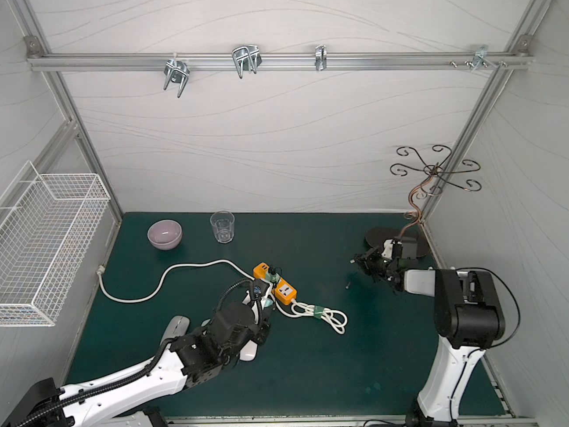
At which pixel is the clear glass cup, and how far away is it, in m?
(222, 222), 1.159 m
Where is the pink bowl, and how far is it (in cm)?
(164, 234), 113.0 cm
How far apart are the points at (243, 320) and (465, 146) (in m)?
0.927
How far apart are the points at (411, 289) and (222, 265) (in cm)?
58.6
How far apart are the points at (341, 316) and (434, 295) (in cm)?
36.3
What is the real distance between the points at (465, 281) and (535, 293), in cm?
32.3
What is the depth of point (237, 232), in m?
1.163
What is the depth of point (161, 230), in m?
1.129
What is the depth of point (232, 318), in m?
0.572
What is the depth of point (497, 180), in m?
0.900
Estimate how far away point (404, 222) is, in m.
1.059
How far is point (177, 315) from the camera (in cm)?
95.0
